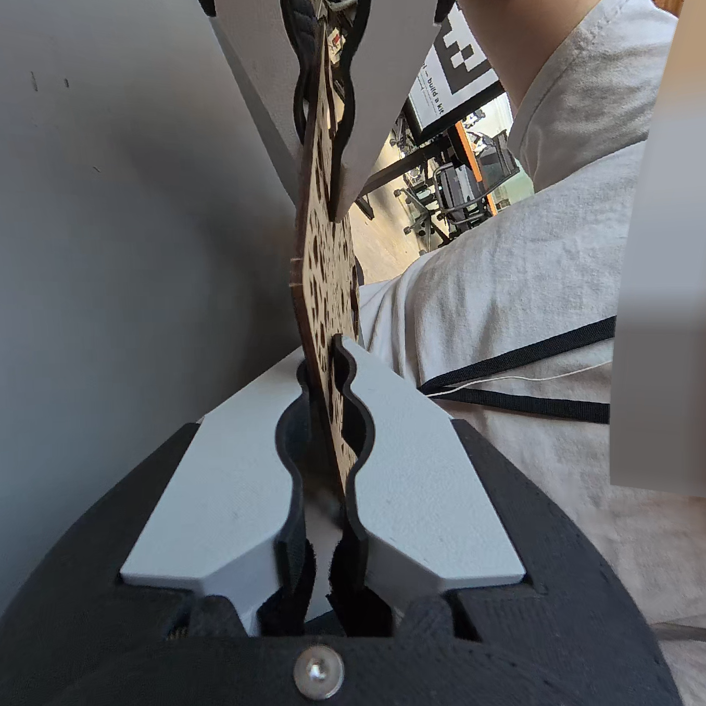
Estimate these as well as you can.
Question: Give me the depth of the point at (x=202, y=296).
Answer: About 169 millimetres.

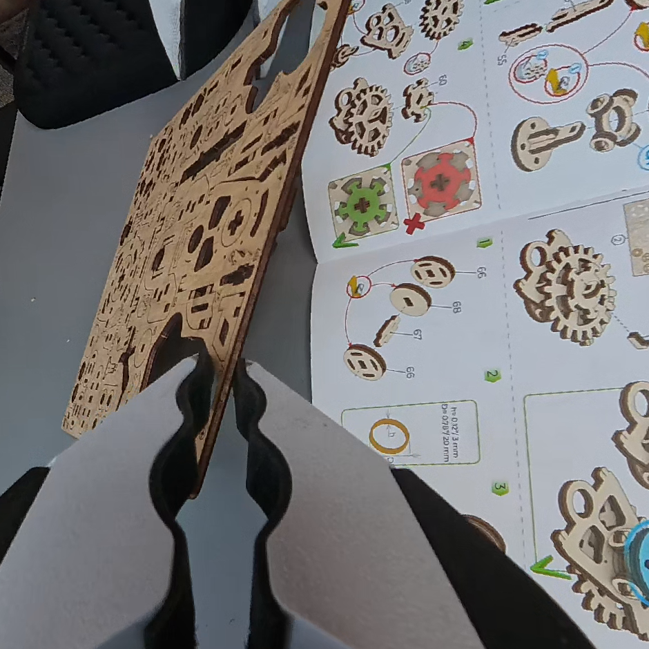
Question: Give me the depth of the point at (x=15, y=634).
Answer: About 58 millimetres.

